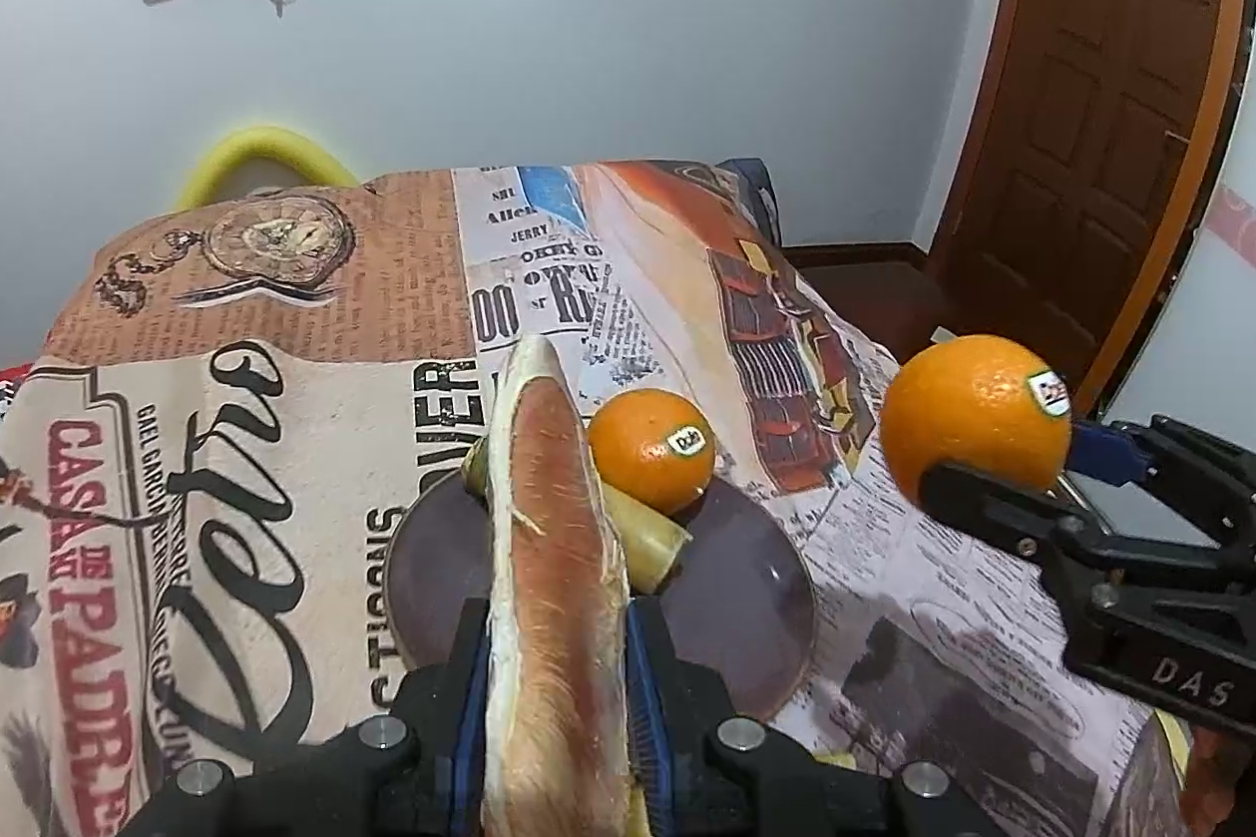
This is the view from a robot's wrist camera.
the dark purple plate located at <739, 594> observed depth: 27.6 cm.
distance from camera to the small orange located at <650, 441>: 28.4 cm.
the small orange located at <650, 441> grip opening: 6.4 cm.
